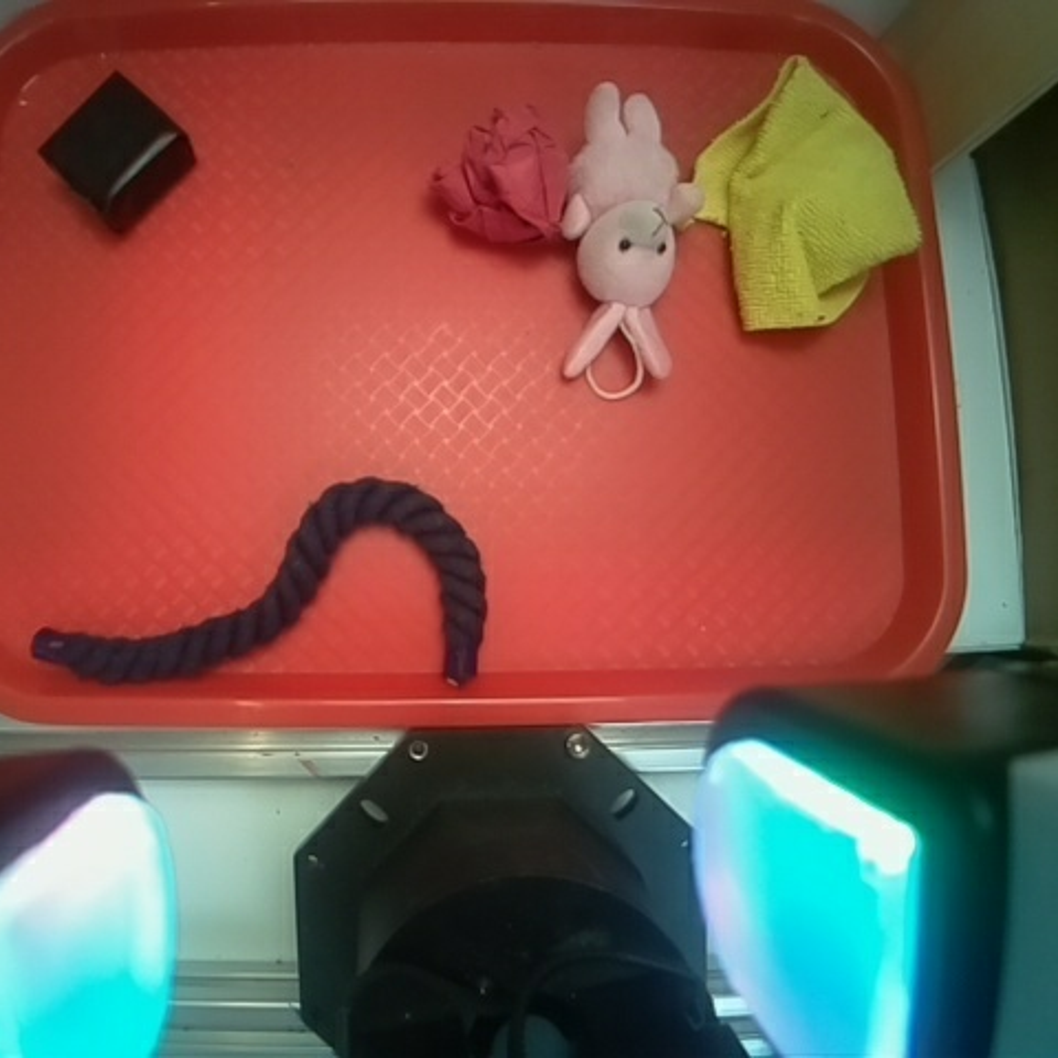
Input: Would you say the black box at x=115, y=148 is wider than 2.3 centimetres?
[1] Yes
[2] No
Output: 1
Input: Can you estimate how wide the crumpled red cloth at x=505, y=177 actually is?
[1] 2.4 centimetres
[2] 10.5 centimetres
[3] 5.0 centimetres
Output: 3
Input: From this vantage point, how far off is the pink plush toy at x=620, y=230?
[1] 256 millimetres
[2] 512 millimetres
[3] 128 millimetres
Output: 1
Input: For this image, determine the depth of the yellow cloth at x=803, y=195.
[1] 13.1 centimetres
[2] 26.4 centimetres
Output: 2
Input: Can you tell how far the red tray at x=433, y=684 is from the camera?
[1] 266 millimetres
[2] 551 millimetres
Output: 1
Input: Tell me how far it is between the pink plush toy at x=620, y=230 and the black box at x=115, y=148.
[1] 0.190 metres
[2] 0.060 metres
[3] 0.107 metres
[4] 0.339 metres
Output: 1
